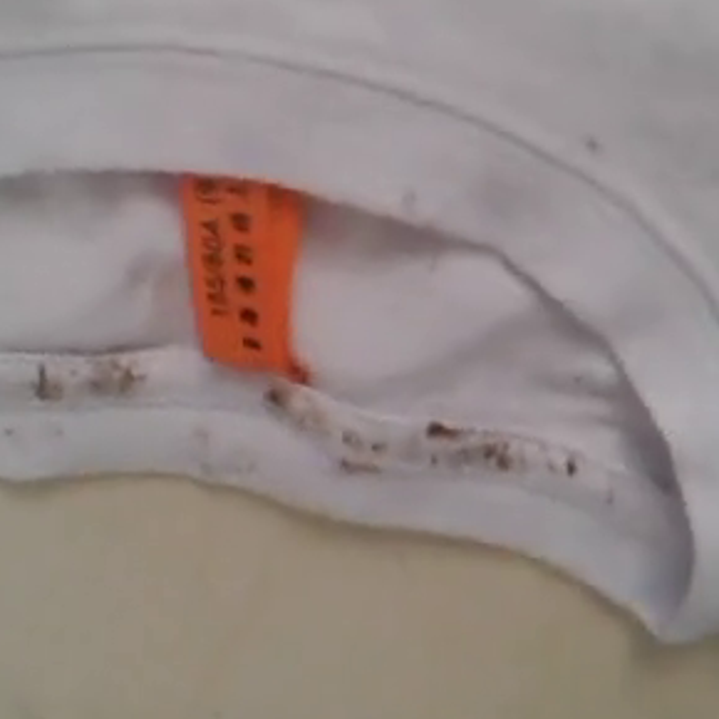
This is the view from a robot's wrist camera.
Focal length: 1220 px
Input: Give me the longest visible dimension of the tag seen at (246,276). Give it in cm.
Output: ~3.0 cm
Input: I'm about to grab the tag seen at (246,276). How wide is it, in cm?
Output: ~1.6 cm
